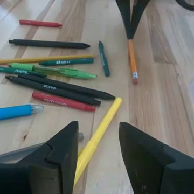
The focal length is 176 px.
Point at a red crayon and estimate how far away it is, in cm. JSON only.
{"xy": [63, 101], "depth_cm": 23.2}
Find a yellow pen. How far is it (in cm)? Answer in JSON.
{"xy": [96, 141], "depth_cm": 19.7}
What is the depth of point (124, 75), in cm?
27.4
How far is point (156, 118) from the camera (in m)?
0.226
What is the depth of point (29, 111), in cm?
21.7
